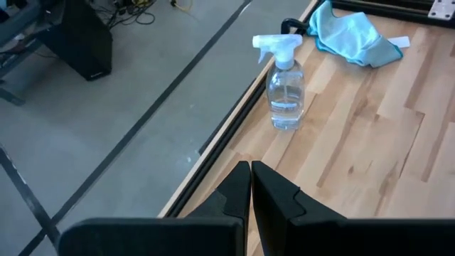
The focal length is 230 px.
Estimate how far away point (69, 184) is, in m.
1.718
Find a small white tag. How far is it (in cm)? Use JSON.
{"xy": [400, 41], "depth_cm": 61.2}
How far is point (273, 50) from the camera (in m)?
0.387
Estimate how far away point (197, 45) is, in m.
2.128
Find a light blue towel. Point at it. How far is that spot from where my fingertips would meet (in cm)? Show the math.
Where the fingertips would meet: at (250, 170), depth ≈ 11.0 cm
Light blue towel: at (350, 38), depth ≈ 62.3 cm
Forward = object depth - fingertip depth = 62.3 - 11.0 = 51.3 cm
Right of the fingertips ≈ 31.9 cm
Down from the fingertips ≈ -26.9 cm
Distance = sqrt(forward^2 + right^2 + down^2) = sqrt(51.3^2 + 31.9^2 + (-26.9)^2) = 66.1 cm
